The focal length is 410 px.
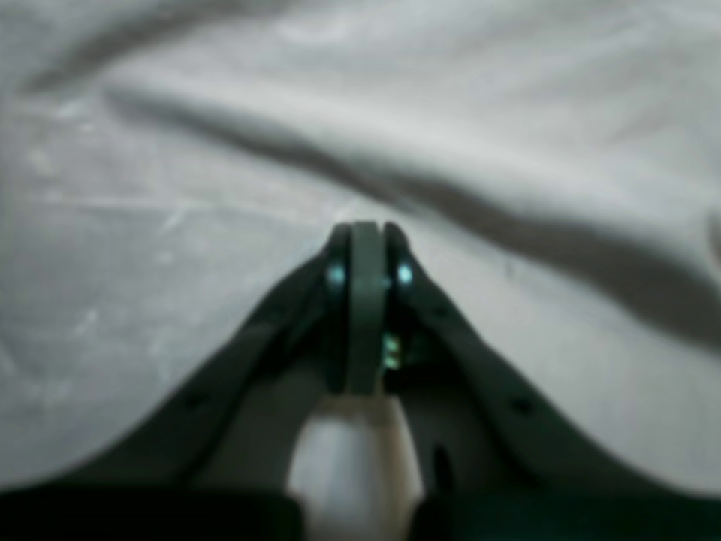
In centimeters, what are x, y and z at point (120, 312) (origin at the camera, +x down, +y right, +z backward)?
(1.2, -6.7, -11.3)

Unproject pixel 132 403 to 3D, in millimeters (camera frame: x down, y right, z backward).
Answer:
(36, -62, -111)

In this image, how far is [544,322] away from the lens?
0.434 ft

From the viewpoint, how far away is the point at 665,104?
5.75 inches

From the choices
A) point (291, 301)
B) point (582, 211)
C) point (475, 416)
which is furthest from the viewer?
point (582, 211)

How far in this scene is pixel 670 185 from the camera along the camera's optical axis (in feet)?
0.466

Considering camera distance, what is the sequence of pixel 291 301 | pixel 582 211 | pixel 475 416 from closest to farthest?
pixel 475 416 < pixel 291 301 < pixel 582 211

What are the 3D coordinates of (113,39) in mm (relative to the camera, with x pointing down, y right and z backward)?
(-65, -70, -115)

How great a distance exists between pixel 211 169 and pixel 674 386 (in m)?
0.166

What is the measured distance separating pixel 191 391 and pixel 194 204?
0.069 meters

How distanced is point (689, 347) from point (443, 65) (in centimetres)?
12.7

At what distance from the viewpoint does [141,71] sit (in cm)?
11.7

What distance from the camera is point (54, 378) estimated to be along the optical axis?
0.108 m

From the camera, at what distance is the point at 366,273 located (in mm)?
97

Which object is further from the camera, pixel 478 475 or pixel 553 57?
pixel 553 57

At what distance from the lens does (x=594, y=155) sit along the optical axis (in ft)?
0.462

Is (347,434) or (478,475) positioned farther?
(347,434)

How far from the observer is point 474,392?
2.64 inches

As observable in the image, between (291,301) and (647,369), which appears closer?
(291,301)

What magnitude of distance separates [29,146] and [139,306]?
0.177 ft

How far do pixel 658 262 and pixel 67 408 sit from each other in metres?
0.186

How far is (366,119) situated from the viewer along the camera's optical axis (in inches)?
4.96

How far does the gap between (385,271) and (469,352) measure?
1.22 inches
